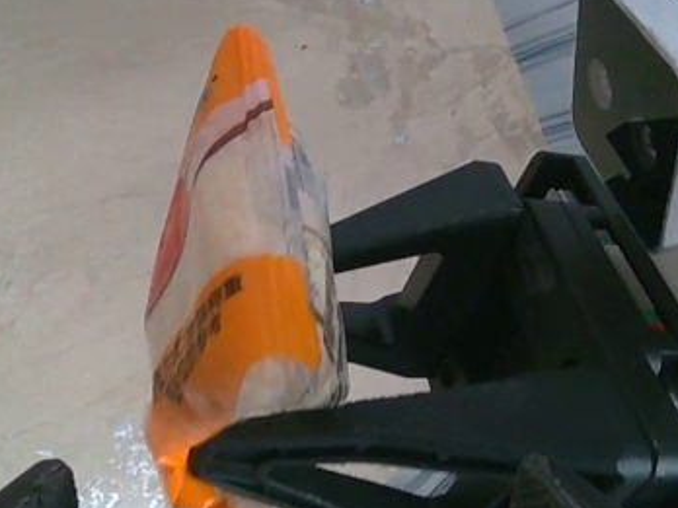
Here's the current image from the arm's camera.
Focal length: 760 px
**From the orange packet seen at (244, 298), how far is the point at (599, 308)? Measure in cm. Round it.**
8 cm

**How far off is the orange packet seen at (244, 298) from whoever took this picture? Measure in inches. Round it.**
5 in

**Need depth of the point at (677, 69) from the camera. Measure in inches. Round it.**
5 in

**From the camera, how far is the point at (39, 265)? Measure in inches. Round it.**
14 in

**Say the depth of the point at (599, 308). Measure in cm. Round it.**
16 cm

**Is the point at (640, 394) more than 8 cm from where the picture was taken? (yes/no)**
Yes

